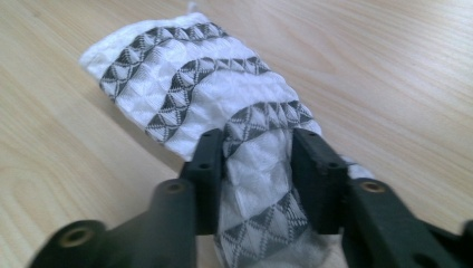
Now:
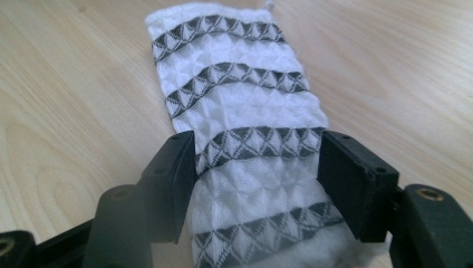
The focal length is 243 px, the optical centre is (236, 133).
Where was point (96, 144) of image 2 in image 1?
[55, 141]
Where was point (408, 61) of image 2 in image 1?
[356, 37]
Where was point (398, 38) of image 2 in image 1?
[346, 16]
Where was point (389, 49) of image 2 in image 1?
[338, 27]
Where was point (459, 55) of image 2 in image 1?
[402, 27]
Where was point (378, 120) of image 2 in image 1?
[327, 93]
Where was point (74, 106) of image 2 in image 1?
[31, 108]
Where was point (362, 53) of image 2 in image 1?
[311, 32]
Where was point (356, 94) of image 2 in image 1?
[306, 71]
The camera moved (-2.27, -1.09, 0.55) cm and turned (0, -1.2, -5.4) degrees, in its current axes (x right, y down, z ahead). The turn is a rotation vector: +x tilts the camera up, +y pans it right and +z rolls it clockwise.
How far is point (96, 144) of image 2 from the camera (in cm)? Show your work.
Match in image 1: (55, 141)
Lens distortion: small
With the camera's turn undone = (55, 141) rotated by (0, 1.2, 5.4) degrees = (63, 124)
Shift in x = 63 - 96 = -33 px
Pixels from centre = 63 - 236 = -173 px
Depth = (focal length * move right - pixels from centre * move ahead) / shift = (243 * (-2.27) - (-173) * 0.55) / (-33) = (-551.61 - (-95.15)) / (-33) = -456.46 / (-33) = 13.8 cm
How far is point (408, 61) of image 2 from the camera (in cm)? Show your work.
Match in image 1: (356, 37)
Lens distortion: small
With the camera's turn undone = (356, 37) rotated by (0, 1.2, 5.4) degrees = (371, 48)
Shift in x = 371 - 408 = -37 px
Pixels from centre = 371 - 236 = 135 px
Depth = (focal length * move right - pixels from centre * move ahead) / shift = (243 * (-2.27) - 135 * 0.55) / (-37) = (-551.61 - 74.25) / (-37) = -625.86 / (-37) = 16.9 cm
